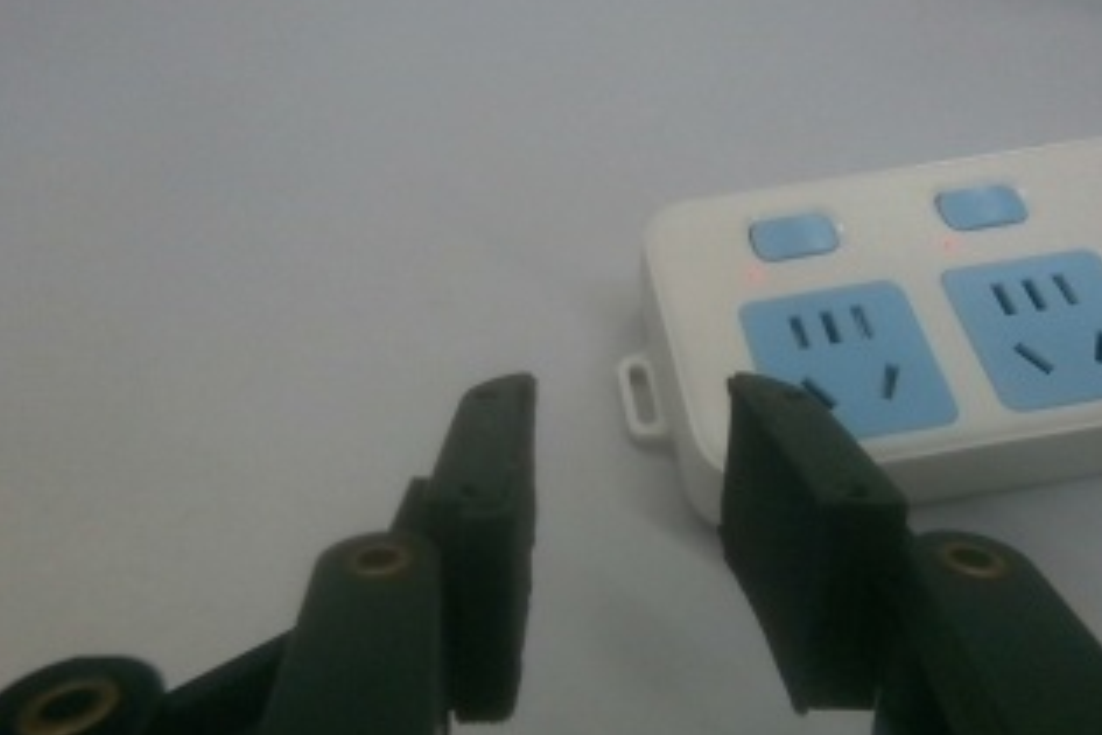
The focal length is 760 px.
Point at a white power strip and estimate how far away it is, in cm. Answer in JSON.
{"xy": [1033, 306], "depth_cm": 15.1}
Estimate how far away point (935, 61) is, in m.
0.236
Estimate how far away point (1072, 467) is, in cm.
15.2
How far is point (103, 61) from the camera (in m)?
0.265
